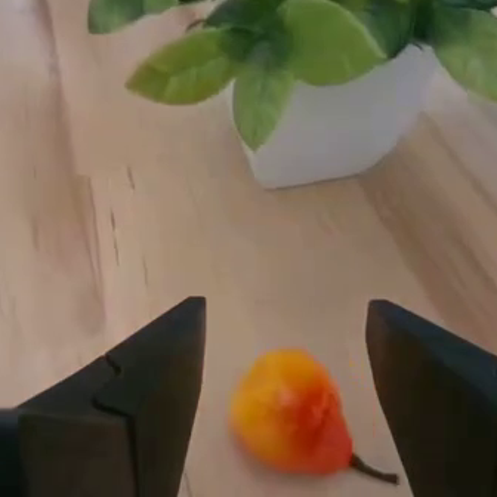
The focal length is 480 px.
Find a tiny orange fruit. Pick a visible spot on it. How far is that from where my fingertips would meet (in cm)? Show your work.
Where the fingertips would meet: pixel (296, 315), depth: about 10.9 cm
Tiny orange fruit: pixel (292, 410), depth: about 12.5 cm
Ahead = object depth - fingertip depth = 12.5 - 10.9 = 1.6 cm
Right of the fingertips: about 0.0 cm
Down from the fingertips: about 2.8 cm
Distance = sqrt(ahead^2 + right^2 + down^2) = sqrt(1.6^2 + 0.0^2 + 2.8^2) = 3.2 cm
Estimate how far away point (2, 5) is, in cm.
27.7
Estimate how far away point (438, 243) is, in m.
0.189
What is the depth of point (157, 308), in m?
0.164
